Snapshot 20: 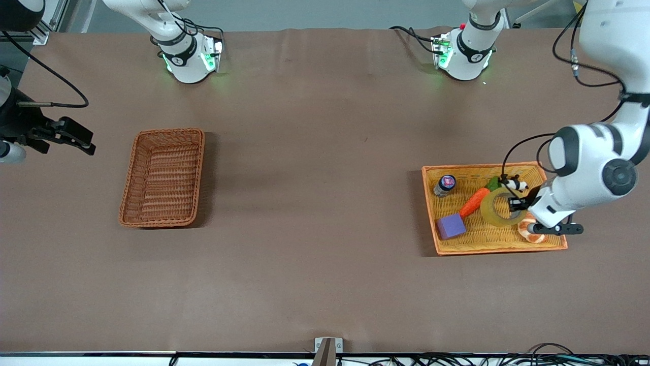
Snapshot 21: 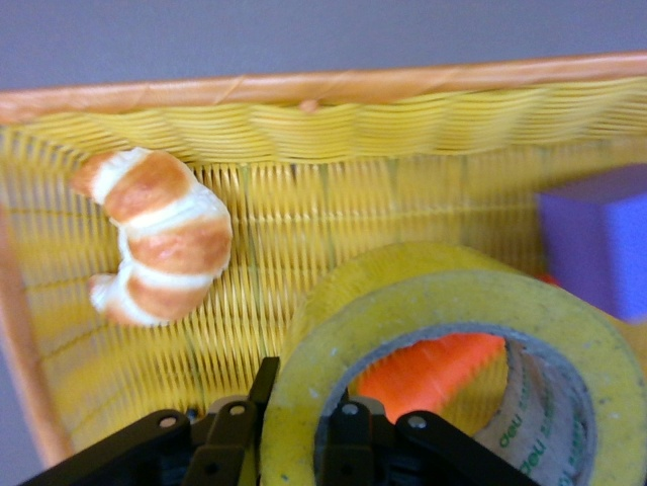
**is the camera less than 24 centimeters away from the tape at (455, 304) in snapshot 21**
yes

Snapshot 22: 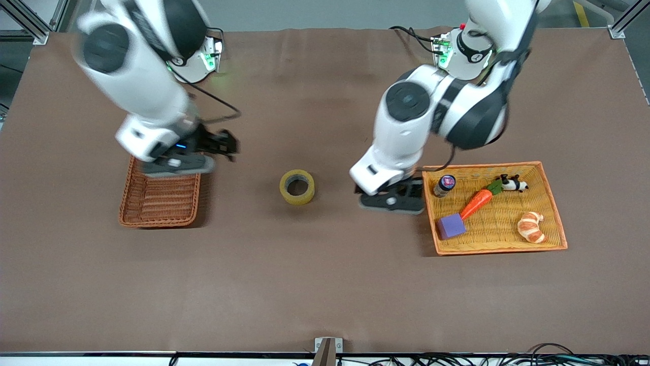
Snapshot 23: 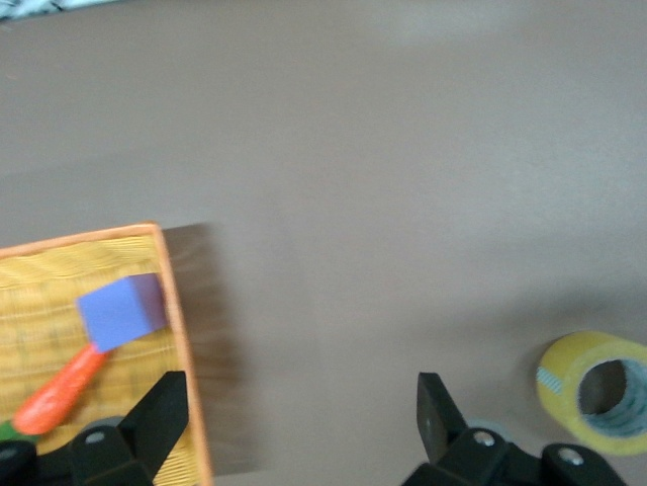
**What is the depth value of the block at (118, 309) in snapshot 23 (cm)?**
About 38.4 centimeters from the camera.

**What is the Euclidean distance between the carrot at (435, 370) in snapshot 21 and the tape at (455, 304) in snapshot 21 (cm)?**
Close to 13.0 centimeters.

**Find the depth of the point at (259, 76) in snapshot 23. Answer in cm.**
Somewhere near 44.0 centimeters.

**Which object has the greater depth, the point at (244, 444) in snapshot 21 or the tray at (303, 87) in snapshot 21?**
The more distant is the tray at (303, 87) in snapshot 21.

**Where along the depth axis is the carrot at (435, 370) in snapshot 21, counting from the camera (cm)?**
Roughly 22.2 centimeters from the viewpoint.

